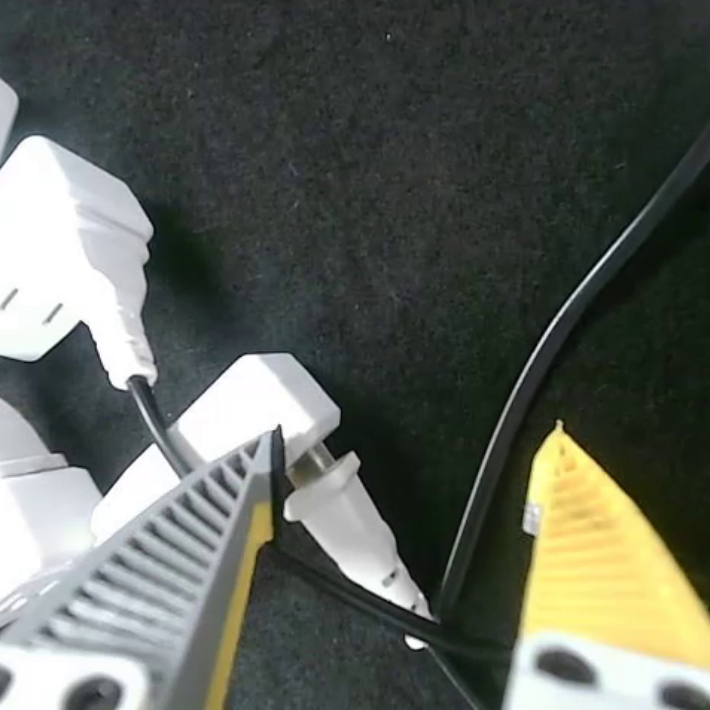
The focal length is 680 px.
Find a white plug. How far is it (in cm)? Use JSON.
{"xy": [48, 255], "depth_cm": 14.3}
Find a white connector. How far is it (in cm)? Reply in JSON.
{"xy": [15, 530], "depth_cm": 13.3}
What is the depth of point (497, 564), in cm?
13.8
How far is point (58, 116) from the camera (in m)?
0.18
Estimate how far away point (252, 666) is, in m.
0.15
